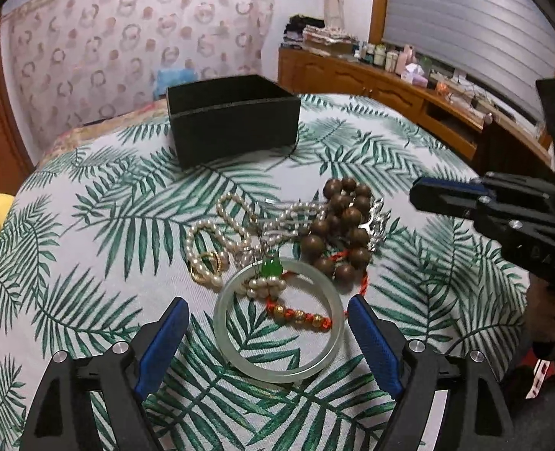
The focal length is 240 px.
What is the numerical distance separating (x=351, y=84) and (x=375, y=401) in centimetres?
167.9

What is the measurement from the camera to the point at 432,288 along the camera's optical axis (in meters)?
0.144

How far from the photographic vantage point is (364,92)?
1.271 m

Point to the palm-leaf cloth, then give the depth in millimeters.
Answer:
(403, 160), 262 millimeters

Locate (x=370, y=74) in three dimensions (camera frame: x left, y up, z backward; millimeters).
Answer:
(-580, 942, -1163)

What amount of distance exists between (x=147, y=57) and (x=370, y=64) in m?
1.756

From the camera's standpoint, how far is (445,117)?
0.953 meters

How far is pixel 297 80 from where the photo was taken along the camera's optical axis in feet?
5.923

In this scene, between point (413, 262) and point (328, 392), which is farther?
point (413, 262)

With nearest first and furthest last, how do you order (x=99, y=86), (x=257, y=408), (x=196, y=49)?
1. (x=257, y=408)
2. (x=99, y=86)
3. (x=196, y=49)

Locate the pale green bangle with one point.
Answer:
[231, 353]

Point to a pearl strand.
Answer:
(231, 221)

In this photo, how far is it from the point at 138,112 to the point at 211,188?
1305 mm

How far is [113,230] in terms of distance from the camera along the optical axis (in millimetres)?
159

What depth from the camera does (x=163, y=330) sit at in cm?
8.3

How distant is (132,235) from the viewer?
0.518 feet

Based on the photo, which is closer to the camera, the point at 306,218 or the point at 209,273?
the point at 209,273

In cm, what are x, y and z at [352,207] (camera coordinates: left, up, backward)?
(-5.0, 1.2, -15.2)

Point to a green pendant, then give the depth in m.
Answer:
(271, 269), 0.129 m

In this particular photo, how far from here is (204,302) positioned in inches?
5.11

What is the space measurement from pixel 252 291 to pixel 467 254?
198 millimetres
